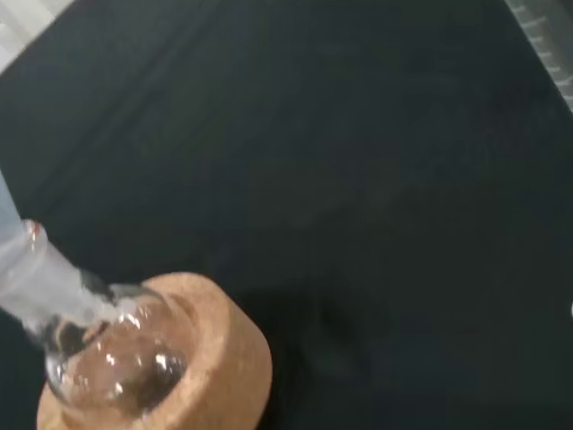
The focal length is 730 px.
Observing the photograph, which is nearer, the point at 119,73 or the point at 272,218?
the point at 272,218

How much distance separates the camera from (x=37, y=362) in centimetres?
34.5

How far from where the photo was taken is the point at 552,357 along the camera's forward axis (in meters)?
0.212

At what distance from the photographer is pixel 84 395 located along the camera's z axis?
0.787ft

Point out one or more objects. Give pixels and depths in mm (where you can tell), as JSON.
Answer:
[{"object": "flask", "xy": [85, 331], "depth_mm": 239}, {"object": "cork ring", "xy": [166, 405]}]

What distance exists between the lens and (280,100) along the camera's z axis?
0.398 meters

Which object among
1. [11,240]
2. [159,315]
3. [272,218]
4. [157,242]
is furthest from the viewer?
[157,242]

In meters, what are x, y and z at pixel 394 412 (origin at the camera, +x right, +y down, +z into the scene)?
(0.034, 0.062, 0.227)

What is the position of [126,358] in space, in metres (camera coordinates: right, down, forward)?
(-0.052, 0.047, 0.243)

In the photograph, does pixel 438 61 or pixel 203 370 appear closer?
pixel 203 370

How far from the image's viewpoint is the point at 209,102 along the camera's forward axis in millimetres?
439

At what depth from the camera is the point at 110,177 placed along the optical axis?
0.434m

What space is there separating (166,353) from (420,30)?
0.219 metres

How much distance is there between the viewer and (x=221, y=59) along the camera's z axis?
0.472m

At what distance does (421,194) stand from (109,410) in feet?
0.459

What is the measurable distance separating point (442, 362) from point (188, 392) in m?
0.081

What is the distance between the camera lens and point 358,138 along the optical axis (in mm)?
337

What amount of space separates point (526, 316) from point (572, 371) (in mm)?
25
